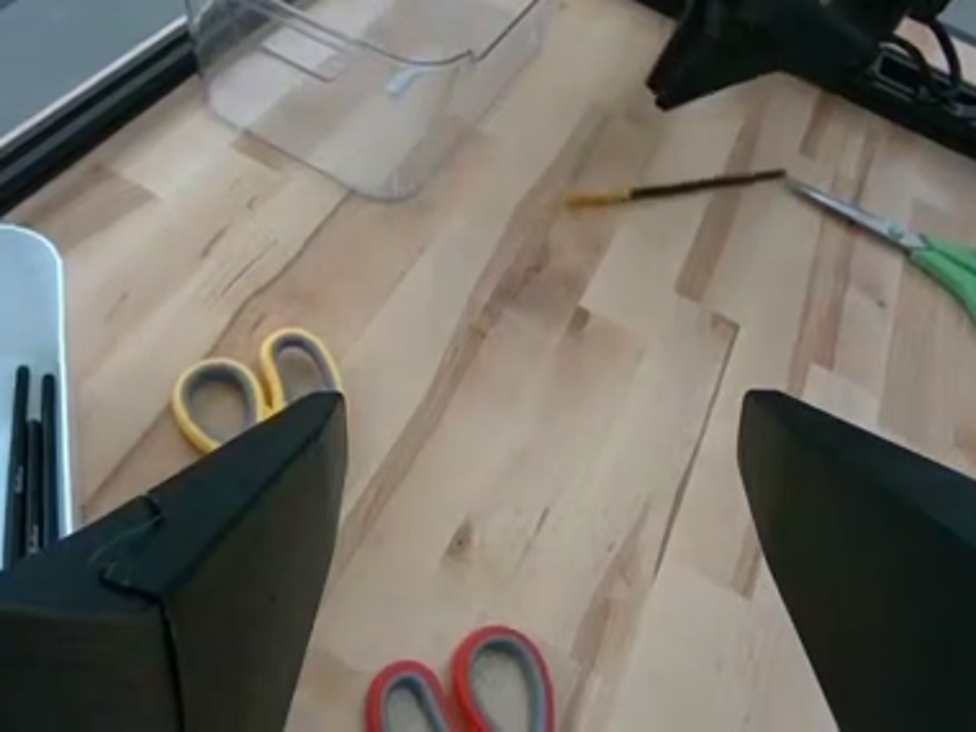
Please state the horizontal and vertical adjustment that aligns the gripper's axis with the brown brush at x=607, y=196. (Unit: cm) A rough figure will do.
Right: 7 centimetres, down: 7 centimetres
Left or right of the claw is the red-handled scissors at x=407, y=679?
Left
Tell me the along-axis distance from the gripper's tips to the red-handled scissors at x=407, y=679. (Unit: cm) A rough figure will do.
15 centimetres
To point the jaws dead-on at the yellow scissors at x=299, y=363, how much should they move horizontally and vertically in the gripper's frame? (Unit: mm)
Left: 95 millimetres, down: 118 millimetres
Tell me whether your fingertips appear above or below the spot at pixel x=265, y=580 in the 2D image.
Above
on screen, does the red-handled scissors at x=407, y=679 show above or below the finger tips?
Below
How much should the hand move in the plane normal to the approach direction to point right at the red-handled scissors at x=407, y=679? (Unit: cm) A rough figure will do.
Left: 4 centimetres, down: 20 centimetres
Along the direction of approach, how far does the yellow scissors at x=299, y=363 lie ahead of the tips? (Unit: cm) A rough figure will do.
26 centimetres
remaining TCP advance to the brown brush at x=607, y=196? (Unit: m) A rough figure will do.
0.41 metres
